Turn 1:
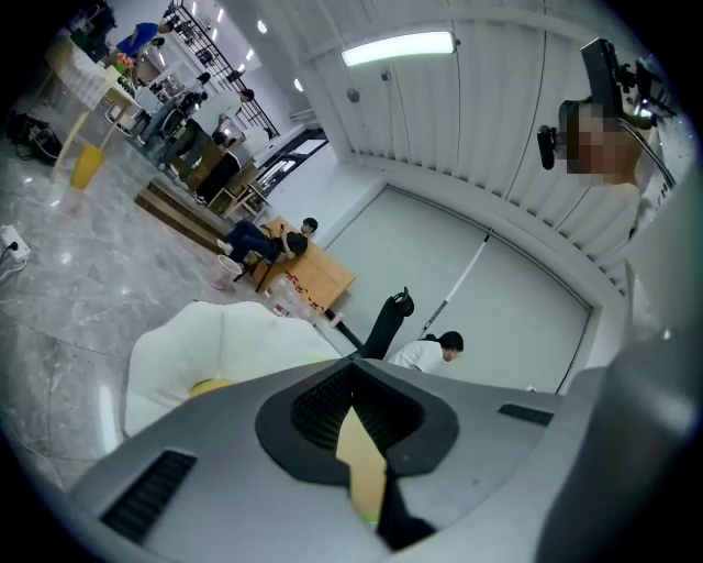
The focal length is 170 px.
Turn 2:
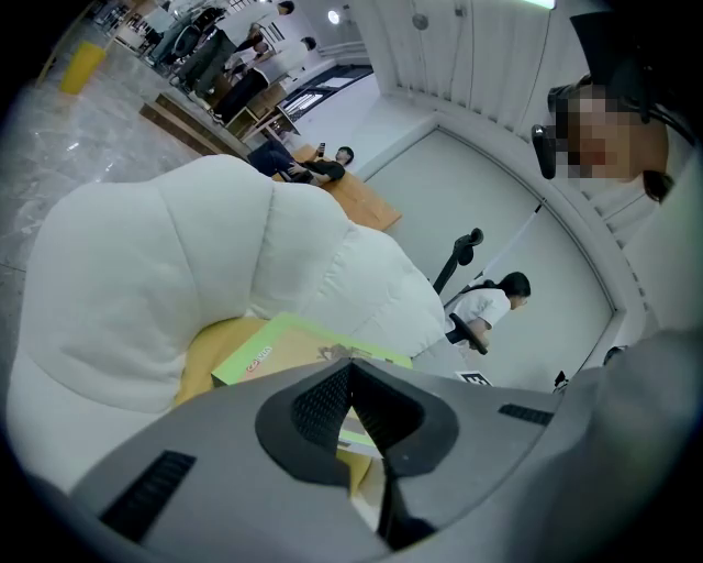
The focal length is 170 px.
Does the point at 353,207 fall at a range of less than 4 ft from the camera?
No.

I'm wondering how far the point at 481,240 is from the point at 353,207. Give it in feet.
Roughly 3.8 ft.

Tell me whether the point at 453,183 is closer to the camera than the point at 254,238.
No.

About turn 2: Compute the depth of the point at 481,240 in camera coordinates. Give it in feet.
2.6 ft, roughly.

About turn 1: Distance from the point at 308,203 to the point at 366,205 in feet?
Straight line: 3.2 ft.

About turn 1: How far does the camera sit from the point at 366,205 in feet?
Approximately 7.8 ft.

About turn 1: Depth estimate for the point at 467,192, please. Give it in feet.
5.4 ft.

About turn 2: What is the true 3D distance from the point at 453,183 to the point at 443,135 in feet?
Estimated: 2.8 ft.

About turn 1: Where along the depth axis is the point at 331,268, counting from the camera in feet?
It's roughly 6.1 ft from the lens.

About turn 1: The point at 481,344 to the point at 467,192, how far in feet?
Just about 5.6 ft.

